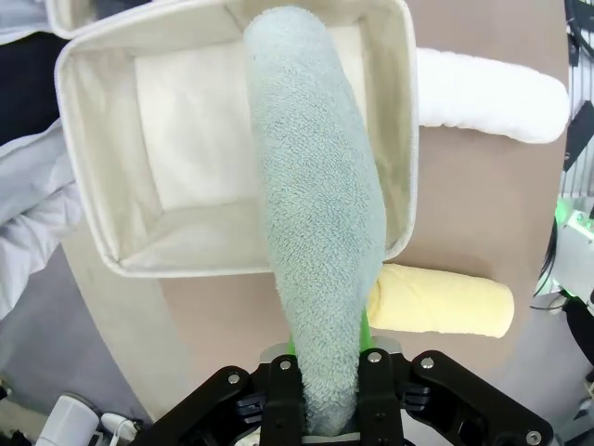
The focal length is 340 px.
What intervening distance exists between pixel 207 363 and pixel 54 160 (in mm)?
404

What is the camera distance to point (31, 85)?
0.277 meters

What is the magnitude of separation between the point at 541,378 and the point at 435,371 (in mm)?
2778

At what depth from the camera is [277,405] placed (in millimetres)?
88

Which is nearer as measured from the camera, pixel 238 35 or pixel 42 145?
pixel 238 35

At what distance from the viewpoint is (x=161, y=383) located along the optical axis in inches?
72.54

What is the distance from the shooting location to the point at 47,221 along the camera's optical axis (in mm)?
403

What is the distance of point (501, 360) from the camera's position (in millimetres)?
532

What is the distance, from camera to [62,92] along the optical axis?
0.717 feet

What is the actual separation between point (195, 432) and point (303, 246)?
0.240 ft

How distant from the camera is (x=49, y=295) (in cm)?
158.8

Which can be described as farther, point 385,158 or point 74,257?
point 74,257

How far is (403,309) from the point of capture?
15.03 inches

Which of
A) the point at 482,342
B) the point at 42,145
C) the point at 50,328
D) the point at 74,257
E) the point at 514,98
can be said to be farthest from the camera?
the point at 50,328

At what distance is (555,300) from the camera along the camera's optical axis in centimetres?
151.5

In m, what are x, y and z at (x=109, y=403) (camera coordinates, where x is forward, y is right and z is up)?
(2.039, -1.429, -1.343)

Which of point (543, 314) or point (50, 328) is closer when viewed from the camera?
point (543, 314)

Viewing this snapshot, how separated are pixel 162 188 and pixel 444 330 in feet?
1.324

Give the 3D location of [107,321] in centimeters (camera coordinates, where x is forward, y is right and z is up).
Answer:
(161.7, -105.1, -51.9)

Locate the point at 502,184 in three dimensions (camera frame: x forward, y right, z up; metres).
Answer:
(0.386, 0.273, 0.057)

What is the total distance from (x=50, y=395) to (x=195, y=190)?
3061 millimetres

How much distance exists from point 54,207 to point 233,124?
31.2 cm

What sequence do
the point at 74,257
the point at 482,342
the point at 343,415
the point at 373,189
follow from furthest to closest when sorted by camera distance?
the point at 74,257 > the point at 482,342 > the point at 373,189 > the point at 343,415
